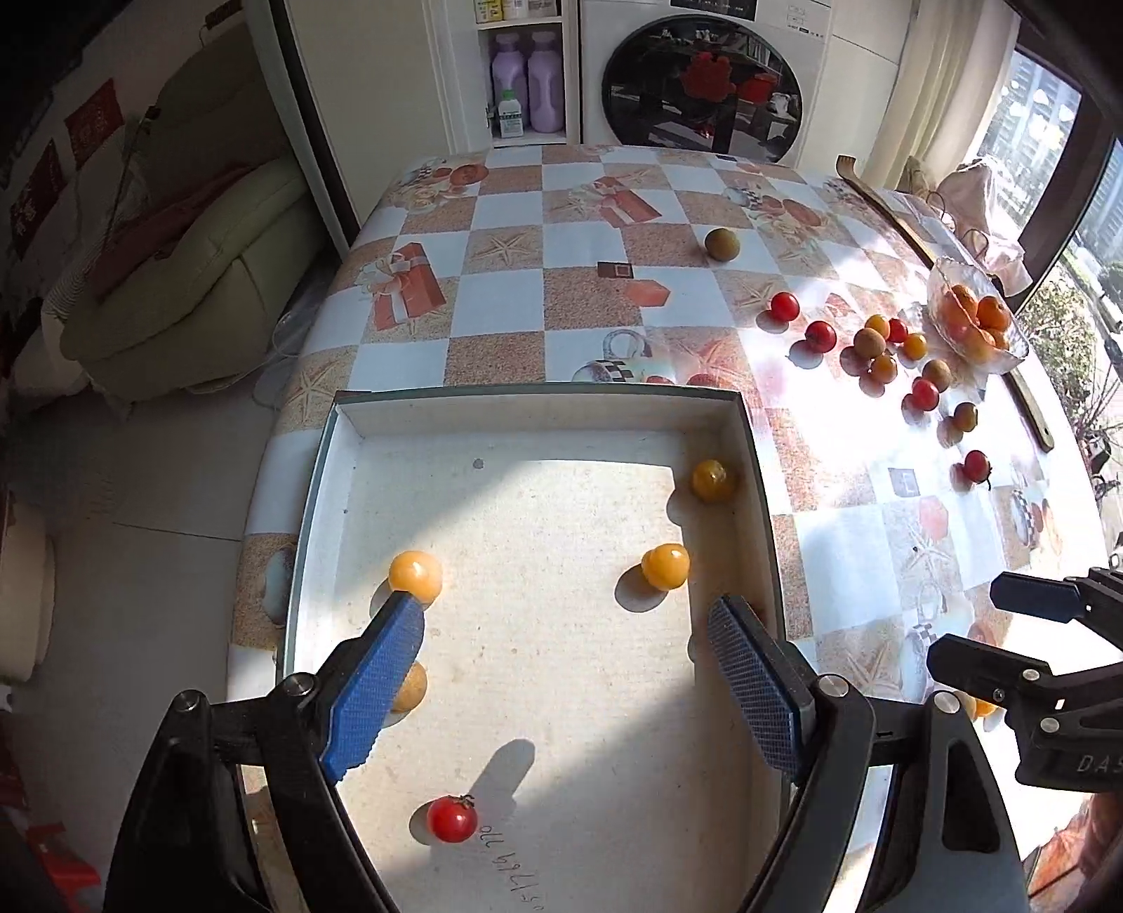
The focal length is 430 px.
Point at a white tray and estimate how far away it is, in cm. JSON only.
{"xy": [618, 778], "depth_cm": 15.5}
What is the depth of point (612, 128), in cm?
81.6
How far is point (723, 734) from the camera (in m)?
0.16
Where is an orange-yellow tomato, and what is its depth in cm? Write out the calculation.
Position in the image: (665, 565)
Edge pixels: (665, 543), (665, 590)
Size in the image = 590 - 543 = 47 px
Physical size ≈ 2.0 cm
Depth = focal length × physical size / size in the image = 430 × 2.0 / 47 = 18.3 cm
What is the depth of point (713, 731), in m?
0.16
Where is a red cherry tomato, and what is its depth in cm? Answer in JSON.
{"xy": [450, 819], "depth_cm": 13.2}
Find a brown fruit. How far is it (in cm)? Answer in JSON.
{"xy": [867, 340], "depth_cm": 23.8}
